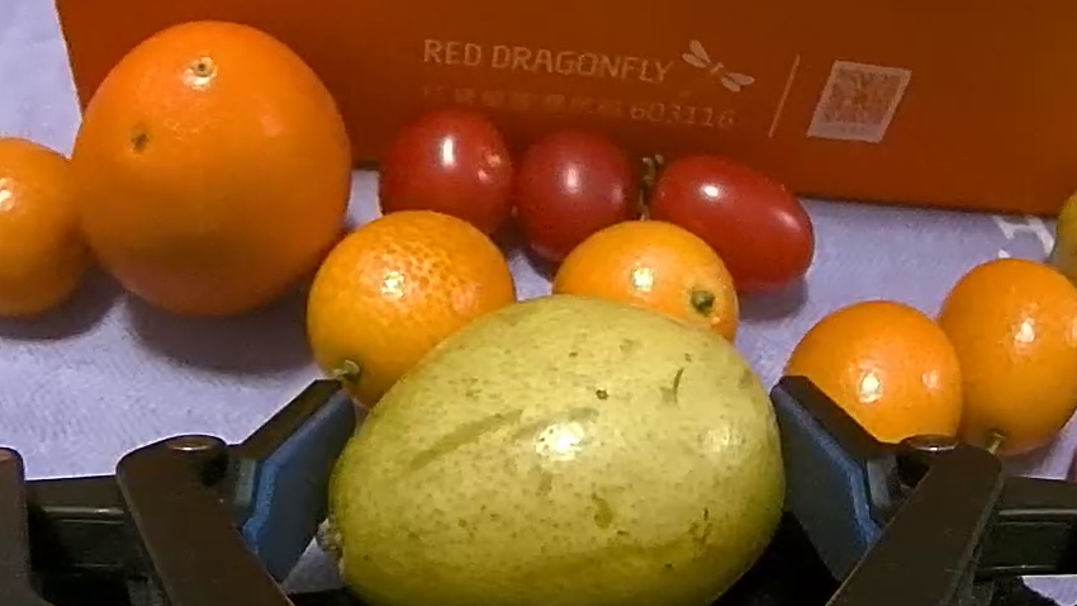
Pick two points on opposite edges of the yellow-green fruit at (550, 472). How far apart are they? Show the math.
Real span ~ 6.3 cm
Edge pixels: (337, 459), (786, 488)
Span in pixels = sqrt((786 - 337)**2 + (488 - 459)**2) = 450 px
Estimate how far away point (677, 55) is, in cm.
20.3
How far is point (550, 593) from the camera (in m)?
0.113
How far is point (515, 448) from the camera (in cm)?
11.7
